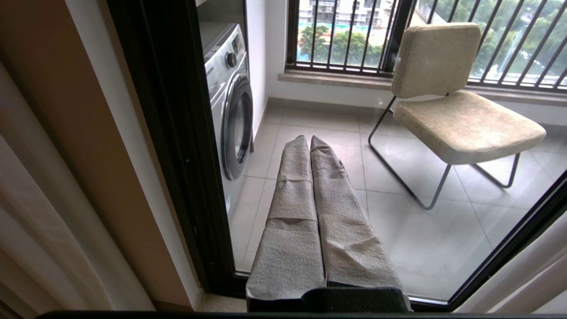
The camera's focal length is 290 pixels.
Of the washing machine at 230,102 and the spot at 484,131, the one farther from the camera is the spot at 484,131.
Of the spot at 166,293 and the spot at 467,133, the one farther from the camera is the spot at 467,133.
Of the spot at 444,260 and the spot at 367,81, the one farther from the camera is the spot at 367,81.
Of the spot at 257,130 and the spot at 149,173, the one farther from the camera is the spot at 257,130.
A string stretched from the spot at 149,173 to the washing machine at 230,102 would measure 0.49 metres.
